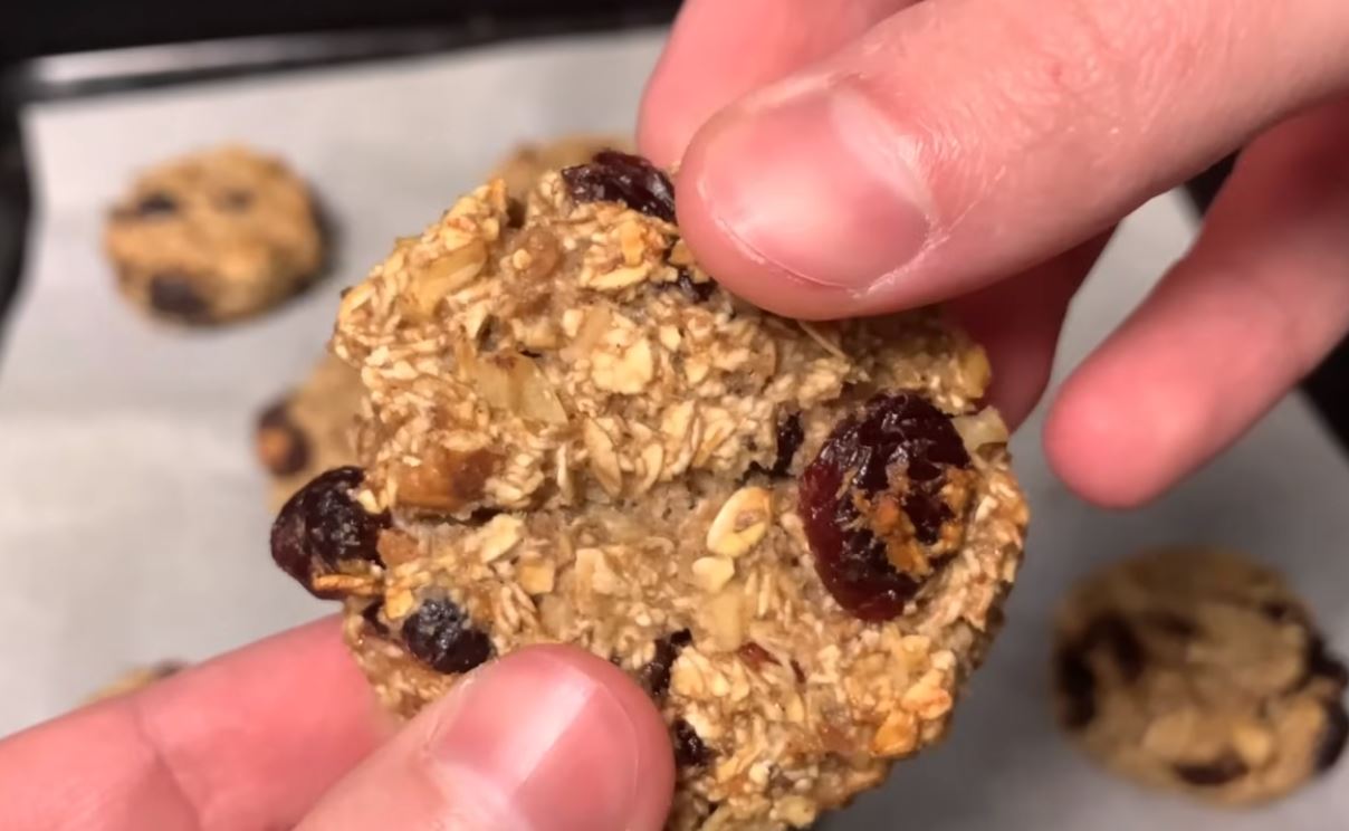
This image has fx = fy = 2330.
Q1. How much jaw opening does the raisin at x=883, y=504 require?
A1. 1.2 cm

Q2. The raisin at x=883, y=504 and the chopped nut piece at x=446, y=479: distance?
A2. 3.1 cm

